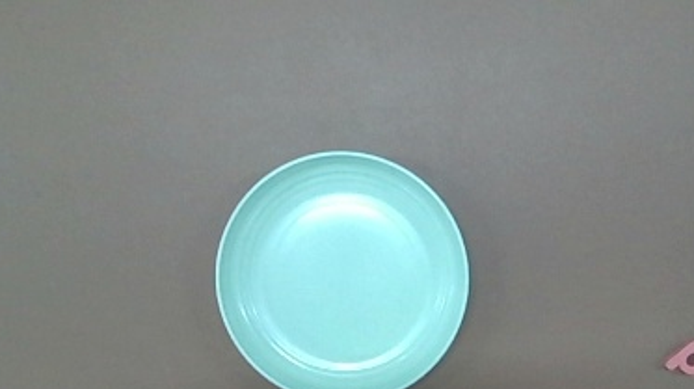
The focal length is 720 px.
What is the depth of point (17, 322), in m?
0.59
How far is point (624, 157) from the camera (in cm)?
57.3
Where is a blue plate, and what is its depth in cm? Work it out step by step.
Pixel: (343, 267)
Edges: (216, 278), (467, 278)
Size in the image = 467 − 216 = 251 px
Actual size ≈ 19.6 cm
Depth = focal length × actual size / size in the image = 720 × 19.6 / 251 = 56.2 cm
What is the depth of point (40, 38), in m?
0.57
